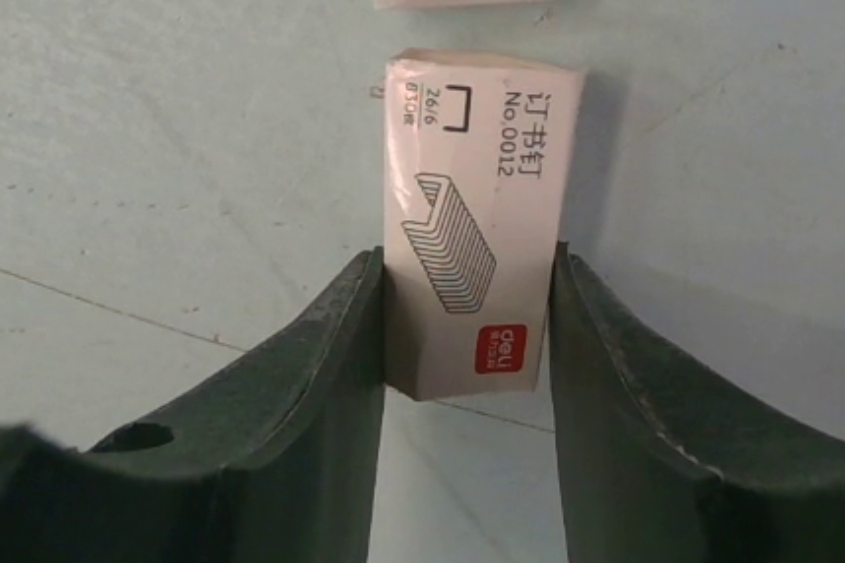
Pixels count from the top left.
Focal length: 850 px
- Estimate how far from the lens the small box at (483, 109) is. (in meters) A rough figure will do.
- Depth: 0.13 meters.
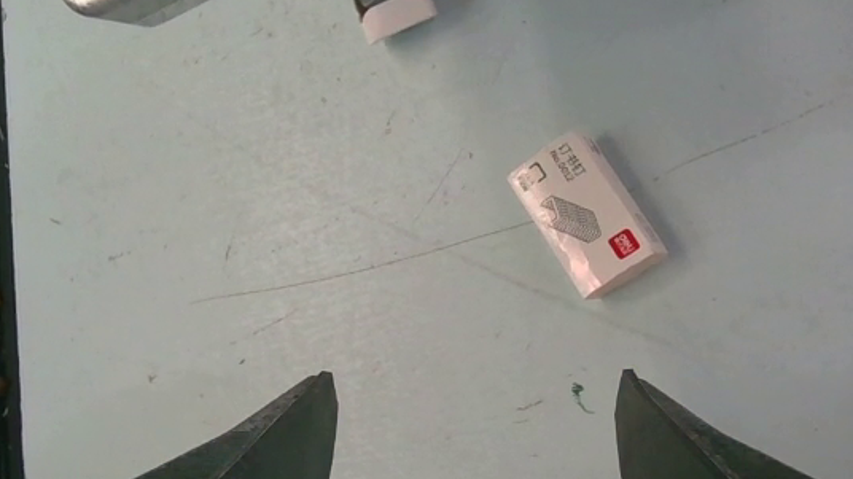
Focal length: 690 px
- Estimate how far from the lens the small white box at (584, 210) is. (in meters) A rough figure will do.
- Depth: 0.24 meters.
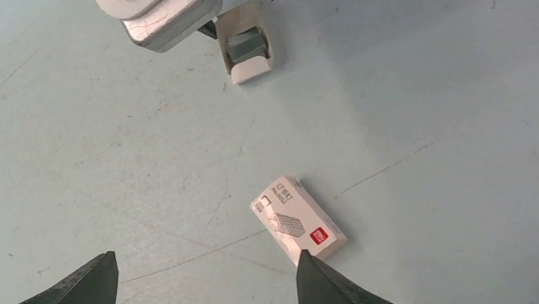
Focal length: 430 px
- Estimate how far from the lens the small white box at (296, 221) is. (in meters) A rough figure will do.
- Depth: 0.26 meters.
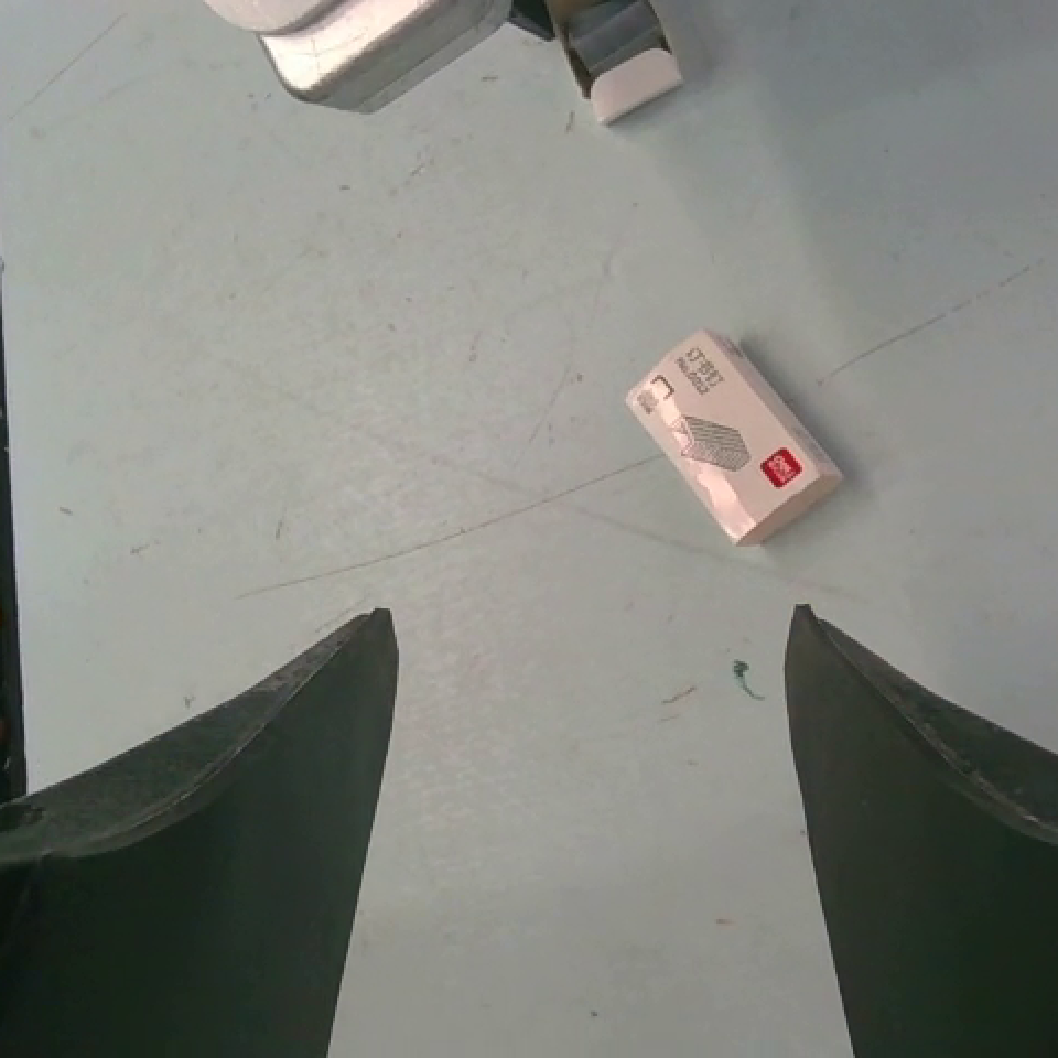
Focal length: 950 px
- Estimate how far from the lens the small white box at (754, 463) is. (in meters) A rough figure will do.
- Depth: 0.25 meters.
